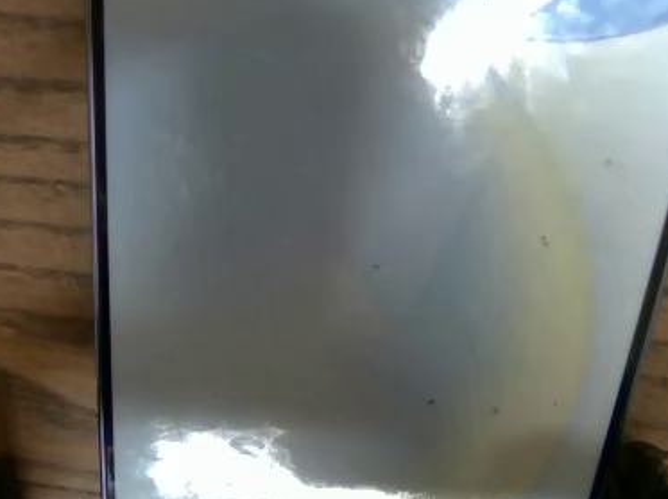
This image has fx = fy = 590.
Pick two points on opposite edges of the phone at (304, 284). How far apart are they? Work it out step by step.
Actual size ≈ 7.8 cm
Edges: (97, 284), (661, 284)
Size in the image = 661 − 97 = 564 px
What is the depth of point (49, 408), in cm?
9.2
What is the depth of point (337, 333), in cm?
8.1
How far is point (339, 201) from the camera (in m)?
0.075
